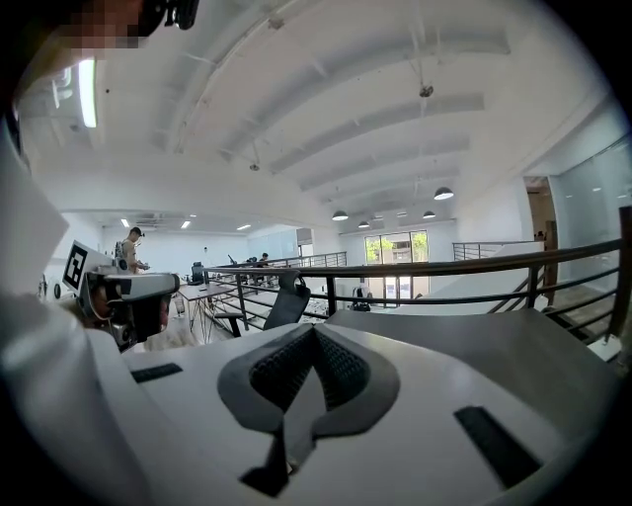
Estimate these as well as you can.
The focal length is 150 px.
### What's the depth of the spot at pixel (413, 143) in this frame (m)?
Depth: 3.07 metres.

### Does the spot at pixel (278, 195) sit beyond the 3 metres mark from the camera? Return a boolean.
True

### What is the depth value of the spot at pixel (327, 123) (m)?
The camera is 2.64 metres from the spot at pixel (327, 123).

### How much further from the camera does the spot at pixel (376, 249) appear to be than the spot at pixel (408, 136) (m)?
Estimated 4.17 metres.

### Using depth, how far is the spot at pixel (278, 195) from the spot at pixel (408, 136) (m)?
Looks like 4.15 metres.

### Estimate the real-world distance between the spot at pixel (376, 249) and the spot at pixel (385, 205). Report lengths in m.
Approximately 2.19 metres.

